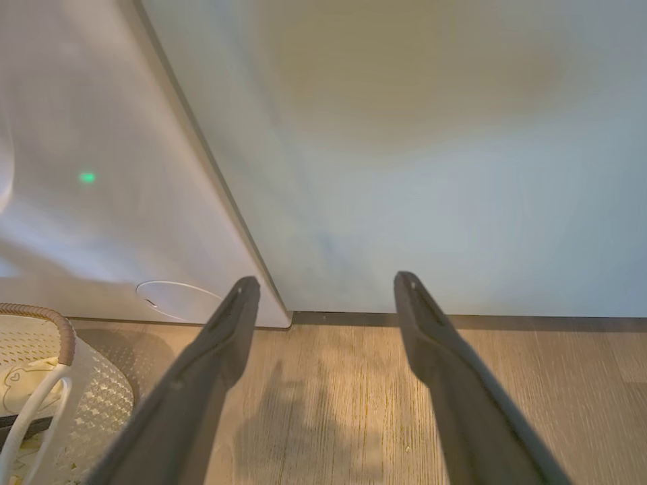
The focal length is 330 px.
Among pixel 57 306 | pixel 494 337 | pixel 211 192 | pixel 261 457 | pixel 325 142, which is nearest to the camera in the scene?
pixel 325 142

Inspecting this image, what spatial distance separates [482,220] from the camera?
0.724 ft

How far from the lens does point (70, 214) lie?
260mm

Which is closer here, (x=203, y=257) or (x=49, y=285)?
(x=203, y=257)

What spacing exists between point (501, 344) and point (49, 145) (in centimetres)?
46.6

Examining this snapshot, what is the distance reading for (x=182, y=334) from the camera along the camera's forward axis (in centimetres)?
46.1

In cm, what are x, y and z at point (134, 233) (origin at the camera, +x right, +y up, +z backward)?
(-15.6, 0.7, -27.3)

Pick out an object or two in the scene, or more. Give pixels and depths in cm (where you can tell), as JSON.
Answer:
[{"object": "dark plinth strip", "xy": [537, 322]}, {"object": "soft warm glow", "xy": [409, 68], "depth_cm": 14.5}]

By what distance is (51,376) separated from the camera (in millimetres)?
279

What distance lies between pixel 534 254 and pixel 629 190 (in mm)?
74

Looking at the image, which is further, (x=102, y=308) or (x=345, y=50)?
(x=102, y=308)

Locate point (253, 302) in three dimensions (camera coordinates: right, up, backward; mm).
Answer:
(-20, -18, -97)

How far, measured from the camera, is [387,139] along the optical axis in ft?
0.58

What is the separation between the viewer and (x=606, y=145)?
0.16 meters

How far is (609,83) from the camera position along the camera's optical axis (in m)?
0.14

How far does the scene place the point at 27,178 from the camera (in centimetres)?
23.0

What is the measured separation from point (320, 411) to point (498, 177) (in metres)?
0.32

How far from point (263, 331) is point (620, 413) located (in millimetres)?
415
